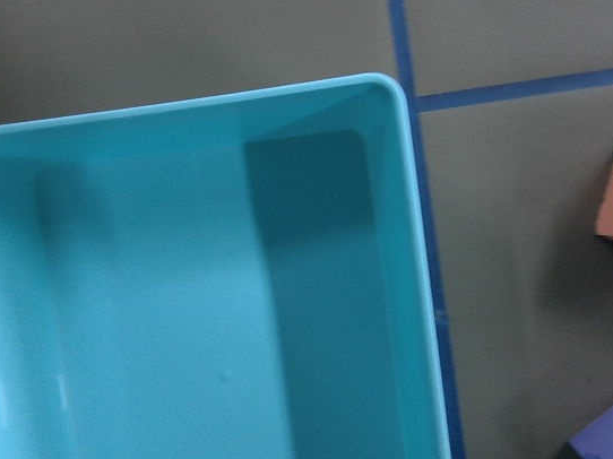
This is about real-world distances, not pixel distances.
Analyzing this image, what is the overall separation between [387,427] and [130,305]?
0.604 ft

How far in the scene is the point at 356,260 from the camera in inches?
13.25

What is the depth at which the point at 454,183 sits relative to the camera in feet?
1.097

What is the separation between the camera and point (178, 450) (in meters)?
0.345

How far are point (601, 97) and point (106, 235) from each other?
324 mm

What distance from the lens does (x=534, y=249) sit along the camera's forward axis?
1.101ft

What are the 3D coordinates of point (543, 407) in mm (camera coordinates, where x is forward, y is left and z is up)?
(341, -152, -115)

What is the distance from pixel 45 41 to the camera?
333 millimetres

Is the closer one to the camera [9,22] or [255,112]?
[255,112]

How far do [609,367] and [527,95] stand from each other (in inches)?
7.12

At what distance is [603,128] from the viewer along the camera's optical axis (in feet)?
1.085

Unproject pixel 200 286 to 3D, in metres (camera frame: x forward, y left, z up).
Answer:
(0.338, 0.068, -0.037)

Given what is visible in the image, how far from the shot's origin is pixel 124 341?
0.341 m

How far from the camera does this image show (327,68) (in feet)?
1.088

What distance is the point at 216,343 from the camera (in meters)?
0.340

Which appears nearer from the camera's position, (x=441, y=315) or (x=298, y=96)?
(x=298, y=96)

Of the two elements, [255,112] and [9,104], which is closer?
[255,112]

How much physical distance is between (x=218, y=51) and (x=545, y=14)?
0.673 feet

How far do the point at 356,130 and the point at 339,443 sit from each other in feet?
0.663

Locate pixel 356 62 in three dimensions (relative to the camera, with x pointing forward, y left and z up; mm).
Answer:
(331, -32, 105)
